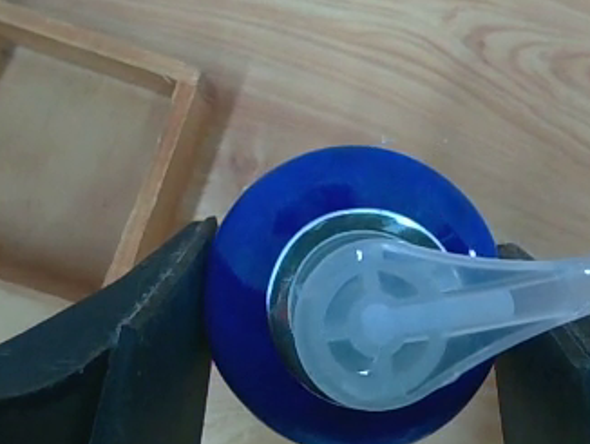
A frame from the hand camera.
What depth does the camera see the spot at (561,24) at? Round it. 29 cm
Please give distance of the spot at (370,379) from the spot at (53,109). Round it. 22 cm
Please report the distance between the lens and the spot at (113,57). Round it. 24 cm
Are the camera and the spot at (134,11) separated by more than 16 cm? Yes
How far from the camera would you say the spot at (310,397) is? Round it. 12 cm
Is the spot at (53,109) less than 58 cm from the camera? Yes
